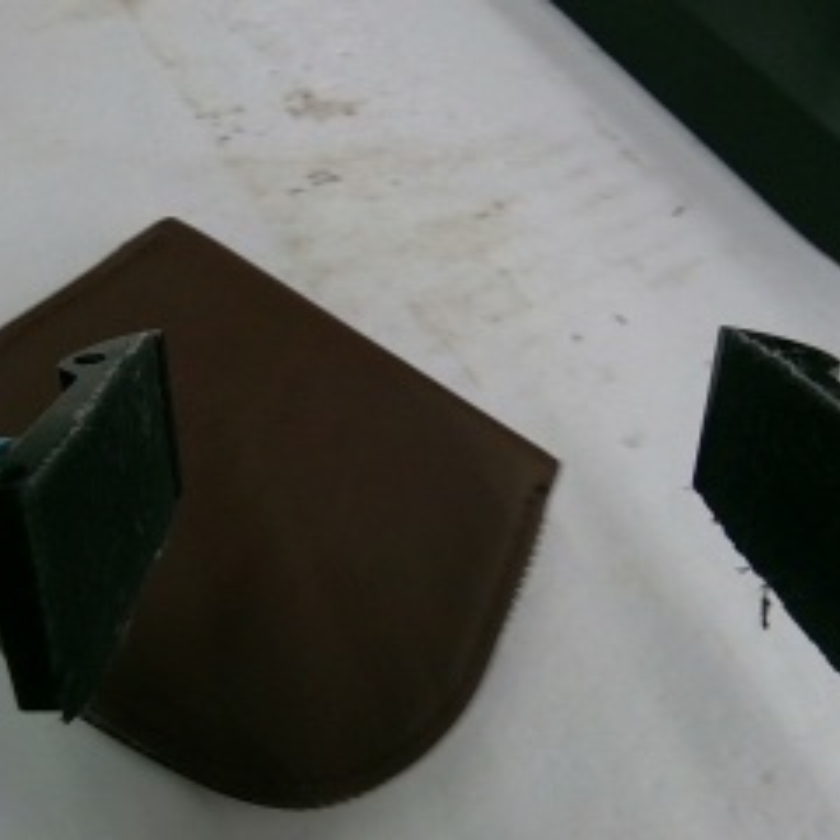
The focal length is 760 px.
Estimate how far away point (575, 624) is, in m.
0.157
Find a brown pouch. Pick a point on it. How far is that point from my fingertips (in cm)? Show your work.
Where the fingertips would meet: at (437, 463), depth ≈ 11.2 cm
Brown pouch: at (334, 582), depth ≈ 15.0 cm
Forward = object depth − fingertip depth = 15.0 − 11.2 = 3.8 cm
Right of the fingertips ≈ -1.7 cm
Down from the fingertips ≈ 2.6 cm
Total distance = √(forward² + right² + down²) = √(3.8² + (-1.7)² + 2.6²) = 4.9 cm
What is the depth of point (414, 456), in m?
0.167
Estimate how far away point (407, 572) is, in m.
0.154
